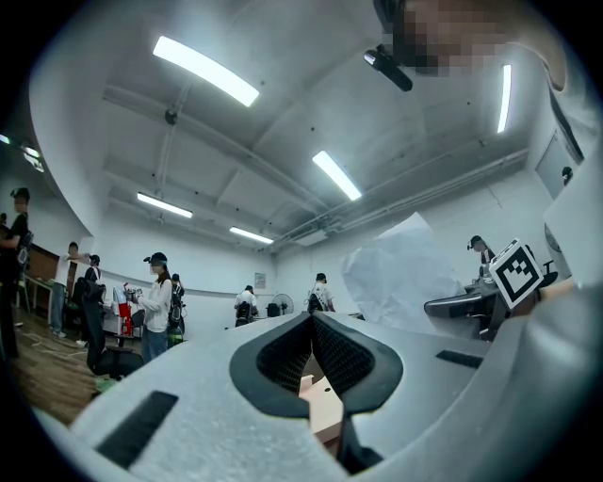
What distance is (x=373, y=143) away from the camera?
234.6 cm

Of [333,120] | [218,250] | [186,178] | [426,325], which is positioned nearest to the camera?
[426,325]

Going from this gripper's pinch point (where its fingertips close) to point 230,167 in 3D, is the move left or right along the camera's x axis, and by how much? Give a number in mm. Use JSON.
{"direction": "left", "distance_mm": 1517}

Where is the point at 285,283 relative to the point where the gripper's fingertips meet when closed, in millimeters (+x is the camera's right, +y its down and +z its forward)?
(-818, 1460, 4880)

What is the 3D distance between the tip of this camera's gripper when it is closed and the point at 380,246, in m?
0.23

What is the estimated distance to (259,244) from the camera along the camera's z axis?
4903 millimetres

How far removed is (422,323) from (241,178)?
3.32 metres

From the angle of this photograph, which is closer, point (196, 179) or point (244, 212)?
point (196, 179)

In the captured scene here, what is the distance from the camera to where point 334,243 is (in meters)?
4.14

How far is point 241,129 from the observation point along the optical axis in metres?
1.89

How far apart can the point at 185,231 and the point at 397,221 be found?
5740mm

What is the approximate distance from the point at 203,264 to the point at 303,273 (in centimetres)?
310.8

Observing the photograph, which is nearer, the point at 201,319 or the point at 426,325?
the point at 426,325

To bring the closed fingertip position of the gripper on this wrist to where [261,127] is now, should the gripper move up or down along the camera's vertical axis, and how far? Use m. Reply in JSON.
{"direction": "up", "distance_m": 1.956}

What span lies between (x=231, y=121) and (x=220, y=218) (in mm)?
2335

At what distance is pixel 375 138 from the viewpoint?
2.25 m

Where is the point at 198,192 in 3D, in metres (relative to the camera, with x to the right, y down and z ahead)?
(-2.551, -1.161, 2.760)

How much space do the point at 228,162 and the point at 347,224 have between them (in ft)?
9.25

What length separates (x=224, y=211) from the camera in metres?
3.26

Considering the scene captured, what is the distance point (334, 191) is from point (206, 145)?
9.471 feet

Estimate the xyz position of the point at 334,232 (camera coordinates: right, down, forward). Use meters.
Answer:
(0.797, -0.272, 4.233)

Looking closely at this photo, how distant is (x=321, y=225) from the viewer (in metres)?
3.81

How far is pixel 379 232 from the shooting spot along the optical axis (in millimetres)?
3333

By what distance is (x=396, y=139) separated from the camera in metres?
2.23

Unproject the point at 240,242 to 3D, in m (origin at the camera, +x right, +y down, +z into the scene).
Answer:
(-2.182, 0.013, 4.408)

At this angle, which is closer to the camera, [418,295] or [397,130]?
[418,295]

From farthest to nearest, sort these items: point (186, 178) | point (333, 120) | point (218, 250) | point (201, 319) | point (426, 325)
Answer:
1. point (218, 250)
2. point (201, 319)
3. point (186, 178)
4. point (333, 120)
5. point (426, 325)
